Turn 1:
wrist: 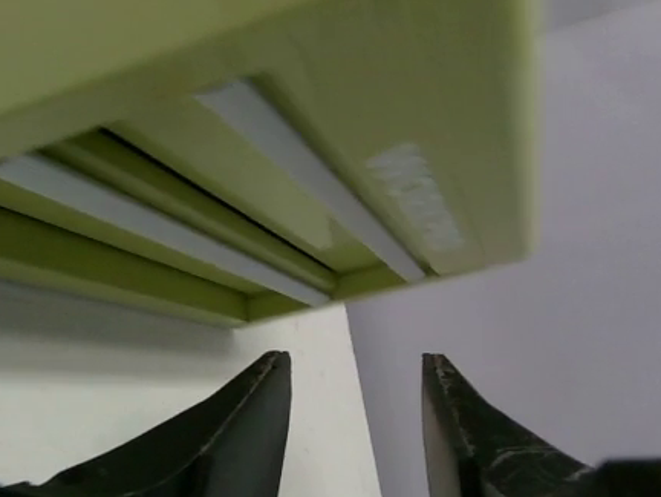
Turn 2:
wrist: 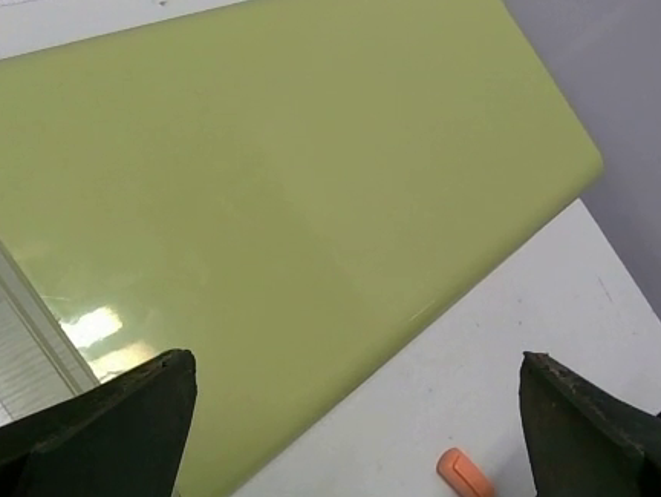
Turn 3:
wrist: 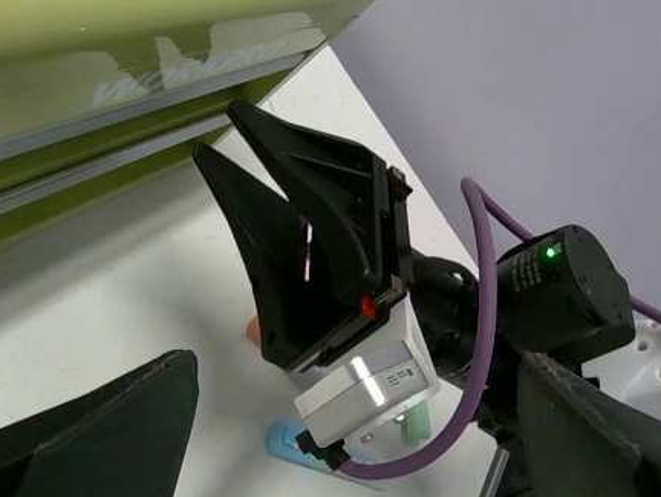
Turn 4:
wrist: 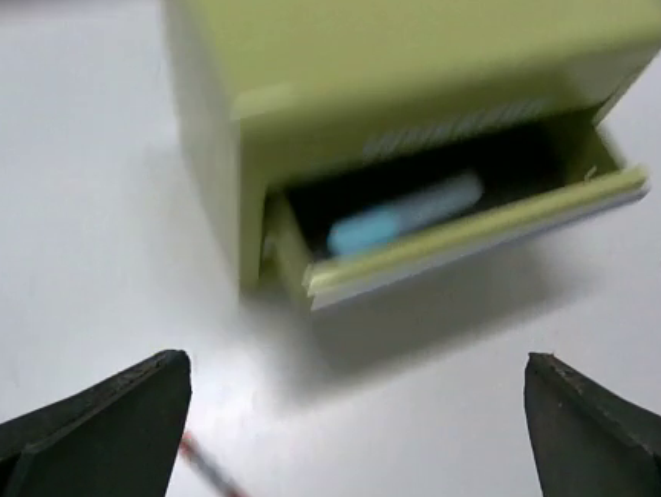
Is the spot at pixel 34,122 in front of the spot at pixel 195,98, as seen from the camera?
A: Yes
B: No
B

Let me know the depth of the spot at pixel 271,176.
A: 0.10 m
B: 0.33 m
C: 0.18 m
B

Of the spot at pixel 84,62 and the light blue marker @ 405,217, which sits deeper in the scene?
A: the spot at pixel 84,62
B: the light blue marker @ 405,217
A

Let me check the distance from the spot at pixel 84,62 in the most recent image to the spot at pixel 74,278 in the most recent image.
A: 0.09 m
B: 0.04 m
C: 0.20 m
C

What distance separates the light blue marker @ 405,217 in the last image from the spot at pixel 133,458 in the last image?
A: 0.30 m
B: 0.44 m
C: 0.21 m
A

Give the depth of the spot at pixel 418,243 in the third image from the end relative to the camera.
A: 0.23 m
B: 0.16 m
A

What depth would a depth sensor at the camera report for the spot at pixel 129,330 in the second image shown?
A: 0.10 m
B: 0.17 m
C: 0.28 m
B

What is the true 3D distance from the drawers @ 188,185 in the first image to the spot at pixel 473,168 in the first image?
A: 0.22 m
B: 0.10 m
B

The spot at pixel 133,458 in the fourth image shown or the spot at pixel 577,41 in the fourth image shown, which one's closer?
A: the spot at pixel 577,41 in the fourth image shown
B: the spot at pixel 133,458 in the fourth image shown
B

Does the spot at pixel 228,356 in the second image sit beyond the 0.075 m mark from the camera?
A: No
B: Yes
B

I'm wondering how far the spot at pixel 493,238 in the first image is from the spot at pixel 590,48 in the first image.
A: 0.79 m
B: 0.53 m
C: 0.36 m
B

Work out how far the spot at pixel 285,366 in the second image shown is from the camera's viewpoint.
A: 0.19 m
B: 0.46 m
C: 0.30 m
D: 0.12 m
A

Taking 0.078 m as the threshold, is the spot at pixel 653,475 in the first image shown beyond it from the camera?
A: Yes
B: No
B

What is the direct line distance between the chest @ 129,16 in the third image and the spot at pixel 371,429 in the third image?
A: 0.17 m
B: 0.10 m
A

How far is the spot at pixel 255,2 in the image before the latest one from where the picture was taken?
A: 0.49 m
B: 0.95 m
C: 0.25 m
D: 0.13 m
C

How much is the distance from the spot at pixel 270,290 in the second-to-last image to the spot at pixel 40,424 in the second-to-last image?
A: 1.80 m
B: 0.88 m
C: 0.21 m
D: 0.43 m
C

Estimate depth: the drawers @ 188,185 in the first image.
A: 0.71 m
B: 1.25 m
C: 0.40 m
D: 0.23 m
D

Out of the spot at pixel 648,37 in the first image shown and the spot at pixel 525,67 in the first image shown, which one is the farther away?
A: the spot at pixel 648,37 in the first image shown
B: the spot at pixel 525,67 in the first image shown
A

